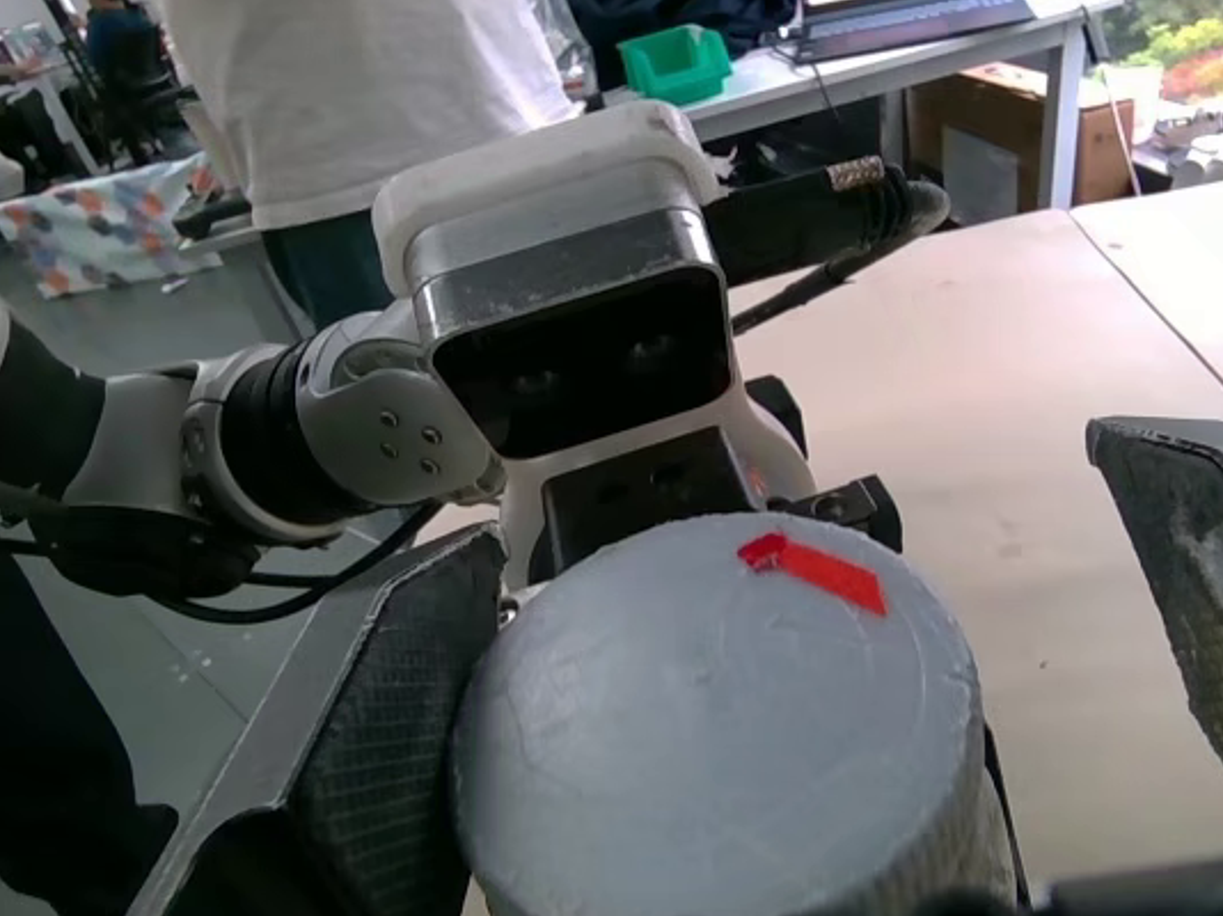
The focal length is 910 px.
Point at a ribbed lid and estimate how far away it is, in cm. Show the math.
Position in the image: (717, 717)
Opposite edges: (455, 761), (978, 695)
Apparent span = sqrt((978 - 455)^2 + (761 - 695)^2) = 527 px
Actual span ≈ 4.6 cm
Distance from the camera = focal length * actual span / apparent span = 910 * 4.6 / 527 = 7.9 cm
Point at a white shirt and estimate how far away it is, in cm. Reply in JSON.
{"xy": [342, 35], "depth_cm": 90.7}
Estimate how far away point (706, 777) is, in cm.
7.1
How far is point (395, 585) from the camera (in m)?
0.080
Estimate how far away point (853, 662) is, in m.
0.081
